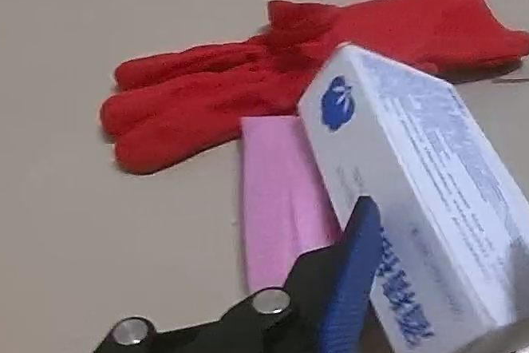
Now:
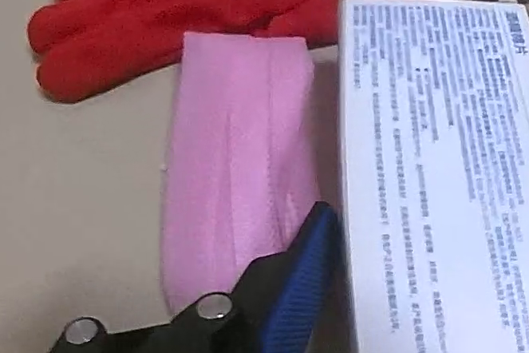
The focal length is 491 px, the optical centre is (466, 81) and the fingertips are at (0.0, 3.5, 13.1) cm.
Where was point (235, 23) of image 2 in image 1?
[281, 107]
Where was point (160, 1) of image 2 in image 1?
[217, 91]
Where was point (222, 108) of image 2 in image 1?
[283, 174]
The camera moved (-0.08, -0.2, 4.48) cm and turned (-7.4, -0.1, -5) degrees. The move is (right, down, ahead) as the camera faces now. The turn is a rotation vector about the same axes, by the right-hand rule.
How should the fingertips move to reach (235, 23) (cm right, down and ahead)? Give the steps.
Same point in image 1: (281, 107)
Lens distortion: too large to triangulate
Depth ≈ 14.2 cm
Right of the camera ≈ -7.3 cm
Down from the camera ≈ -1.8 cm
From the fingertips = (right, down, depth) − fingertips = (-7.3, -1.8, 14.2) − (0.0, 3.5, 13.1) = (-7.3, -5.3, 1.1) cm
Between the fingers? no
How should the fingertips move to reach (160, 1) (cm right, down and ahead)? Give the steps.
Same point in image 1: (217, 91)
Lens distortion: too large to triangulate
Depth ≈ 13.8 cm
Right of the camera ≈ -10.1 cm
Down from the camera ≈ -2.6 cm
From the fingertips = (right, down, depth) − fingertips = (-10.1, -2.6, 13.8) − (0.0, 3.5, 13.1) = (-10.1, -6.1, 0.7) cm
Between the fingers? no
